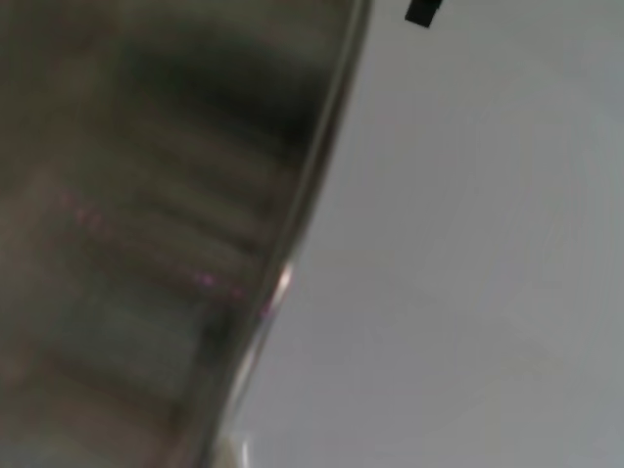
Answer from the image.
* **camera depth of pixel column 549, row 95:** 37.6 cm
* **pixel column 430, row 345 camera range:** 36.5 cm
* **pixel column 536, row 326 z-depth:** 36.2 cm
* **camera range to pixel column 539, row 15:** 38.0 cm
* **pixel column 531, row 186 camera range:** 37.1 cm
